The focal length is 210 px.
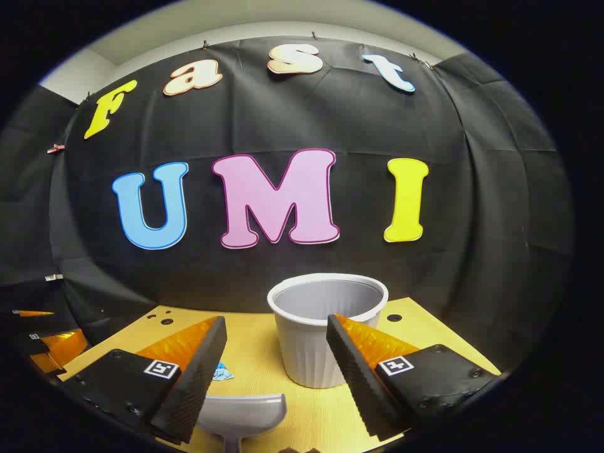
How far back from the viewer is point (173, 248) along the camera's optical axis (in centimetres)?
56.1

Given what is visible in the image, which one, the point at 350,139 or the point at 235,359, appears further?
the point at 350,139

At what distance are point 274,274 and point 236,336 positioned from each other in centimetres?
26.0

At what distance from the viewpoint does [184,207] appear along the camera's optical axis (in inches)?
21.40

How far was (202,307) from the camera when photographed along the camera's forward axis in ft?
2.060

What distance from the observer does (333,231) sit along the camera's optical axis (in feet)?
1.985

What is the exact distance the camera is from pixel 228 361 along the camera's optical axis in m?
0.384

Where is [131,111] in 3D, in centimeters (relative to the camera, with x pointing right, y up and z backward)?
(-62.4, 52.4, -43.3)

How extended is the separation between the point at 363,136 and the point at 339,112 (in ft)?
0.383

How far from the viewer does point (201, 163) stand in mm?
531

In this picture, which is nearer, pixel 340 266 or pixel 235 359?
pixel 235 359

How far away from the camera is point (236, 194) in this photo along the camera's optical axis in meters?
0.549

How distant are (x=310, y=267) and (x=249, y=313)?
0.300 meters

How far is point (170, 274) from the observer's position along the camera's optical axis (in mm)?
578

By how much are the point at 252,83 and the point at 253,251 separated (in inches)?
25.79

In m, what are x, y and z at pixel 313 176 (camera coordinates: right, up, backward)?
(0.036, 0.162, -0.563)

